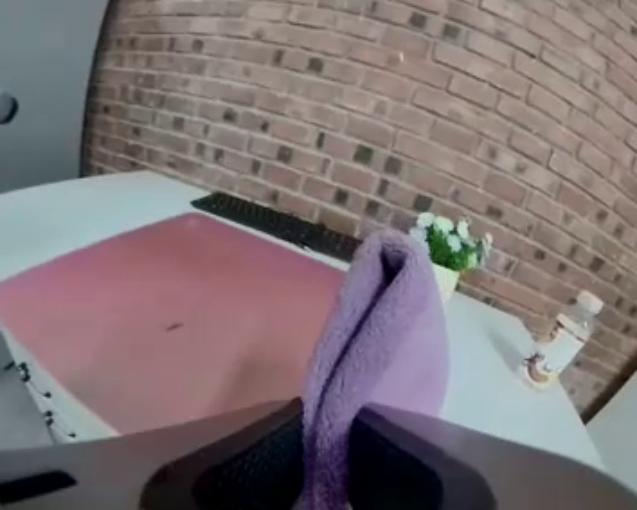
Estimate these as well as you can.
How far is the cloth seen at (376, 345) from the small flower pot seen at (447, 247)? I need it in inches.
approx. 18.6 inches
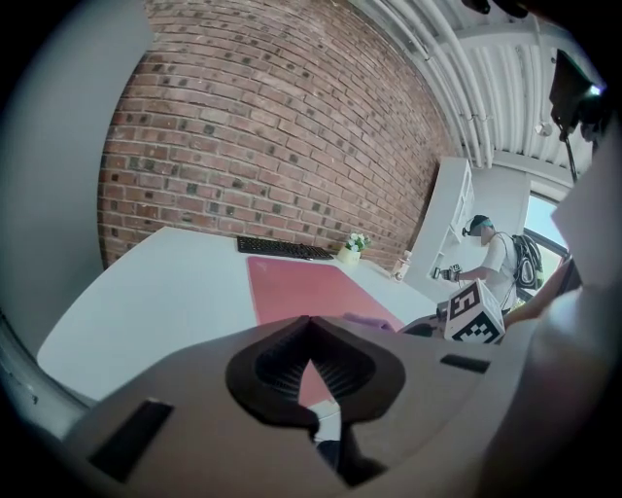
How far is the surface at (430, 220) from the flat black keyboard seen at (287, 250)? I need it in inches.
approx. 54.4 inches
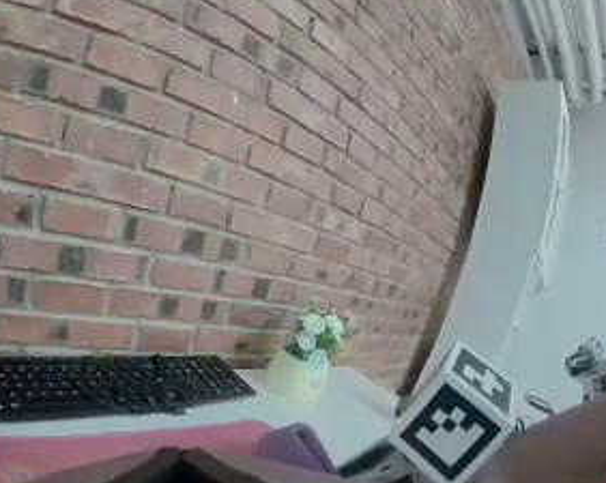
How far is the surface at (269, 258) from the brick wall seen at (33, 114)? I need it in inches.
approx. 18.9 inches
